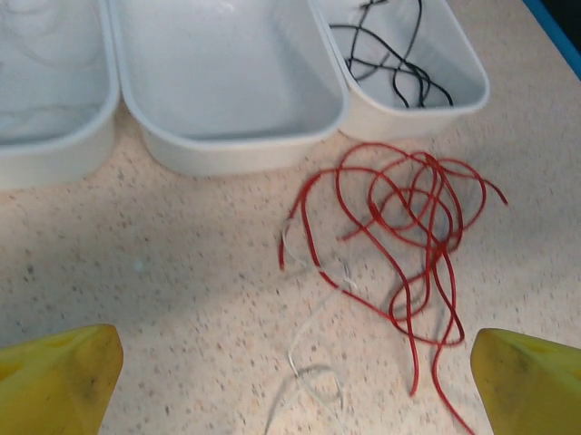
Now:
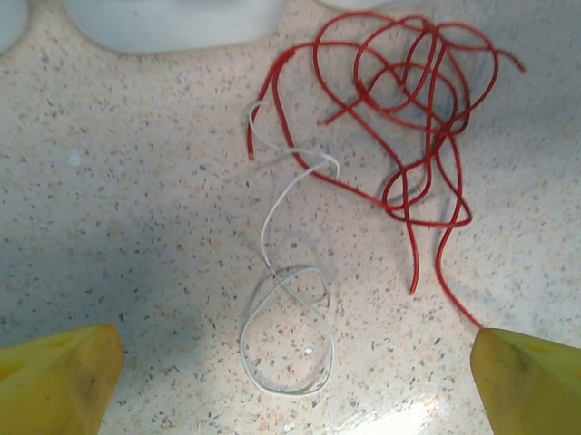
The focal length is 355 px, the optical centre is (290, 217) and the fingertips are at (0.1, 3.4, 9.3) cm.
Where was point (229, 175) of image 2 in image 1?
[262, 283]
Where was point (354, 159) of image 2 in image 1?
[366, 271]
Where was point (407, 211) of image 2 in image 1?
[409, 320]
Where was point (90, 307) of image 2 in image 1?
[141, 399]
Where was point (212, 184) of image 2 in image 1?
[249, 291]
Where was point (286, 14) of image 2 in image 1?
[315, 143]
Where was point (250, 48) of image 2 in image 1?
[284, 171]
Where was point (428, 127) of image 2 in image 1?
[428, 244]
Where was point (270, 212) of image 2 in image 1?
[295, 318]
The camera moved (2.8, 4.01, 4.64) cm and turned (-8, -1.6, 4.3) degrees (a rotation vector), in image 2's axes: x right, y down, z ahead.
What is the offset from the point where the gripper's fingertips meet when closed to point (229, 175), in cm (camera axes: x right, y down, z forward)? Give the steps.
Same point in image 1: (262, 283)
Lens distortion: small
Without the rotation = (262, 283) rotated by (8, 1.6, -4.3) degrees = (275, 234)
Disparity in y = 234 − 175 = 59 px
Pixels from centre = 234 − 217 = 17 px
Depth = (focal length × move down − pixels from centre × move ahead) / disparity = (355 × 4.01 − 17 × 4.64) / 59 = (1423.55 − 78.88) / 59 = 1344.67 / 59 = 22.8 cm
Right of the camera = (x − centre x) × depth / focal length = (229 − 290) × 22.8 / 355 = -3.9 cm
Down from the camera = (y − centre y) × depth / focal length = (175 − 217) × 22.8 / 355 = -2.7 cm
Offset = (right, down, depth) − fingertips = (-3.9, -2.7, 22.8) − (0.1, 3.4, 9.3) = (-4.0, -6.1, 13.5) cm
Would the fingertips close on that exact spot? no
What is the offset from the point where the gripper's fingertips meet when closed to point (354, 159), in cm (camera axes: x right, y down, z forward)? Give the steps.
Same point in image 1: (366, 271)
Lens distortion: small
Without the rotation = (366, 271) rotated by (8, 1.6, -4.3) degrees = (378, 215)
Disparity in y = 215 − 159 = 56 px
Pixels from centre = 215 − 217 = -2 px
Depth = (focal length × move down − pixels from centre × move ahead) / disparity = (355 × 4.01 − (-2) × 4.64) / 56 = (1423.55 − (-9.28)) / 56 = 1432.83 / 56 = 25.6 cm
Right of the camera = (x − centre x) × depth / focal length = (354 − 290) × 25.6 / 355 = 4.6 cm
Down from the camera = (y − centre y) × depth / focal length = (159 − 217) × 25.6 / 355 = -4.2 cm
Offset = (right, down, depth) − fingertips = (4.6, -4.2, 25.6) − (0.1, 3.4, 9.3) = (4.5, -7.6, 16.3) cm
Would the fingertips close on that exact spot? no
